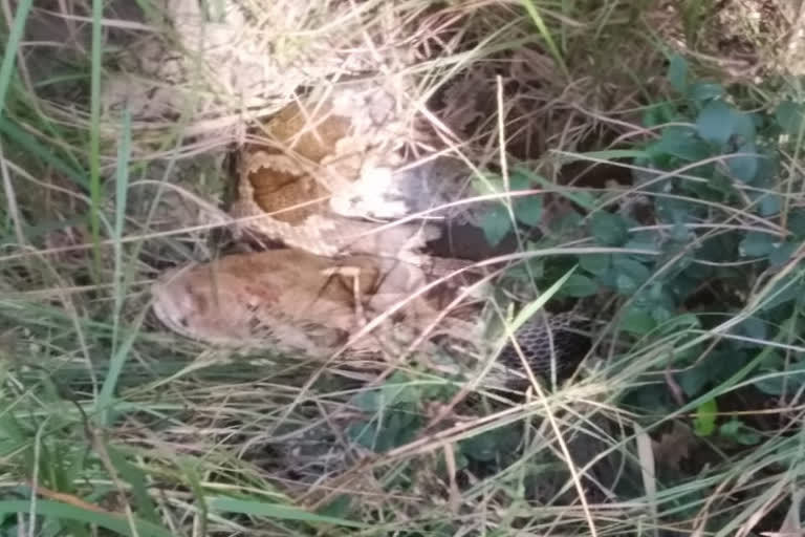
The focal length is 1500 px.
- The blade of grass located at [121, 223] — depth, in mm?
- The blade of grass located at [121, 223] sits about 709 millimeters away.
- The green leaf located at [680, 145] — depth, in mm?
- The green leaf located at [680, 145] sits about 682 millimeters away.
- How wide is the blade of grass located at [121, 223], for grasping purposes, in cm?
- I'd estimate 0.5 centimeters.
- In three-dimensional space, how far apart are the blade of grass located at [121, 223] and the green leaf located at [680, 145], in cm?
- I get 26.3 centimeters.
